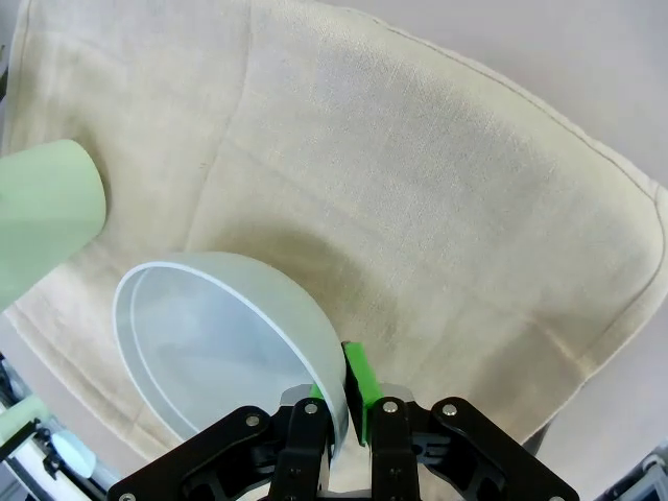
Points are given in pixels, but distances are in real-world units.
Determine the distance from point (184, 232) to point (532, 29).
7.3 inches

how about point (113, 28), is it farther than 10 inches from the camera
Answer yes or no.
no

What's the distance from my viewpoint to point (532, 29)?
4.6 inches

For this image, determine the depth of point (151, 264).
4.8 inches

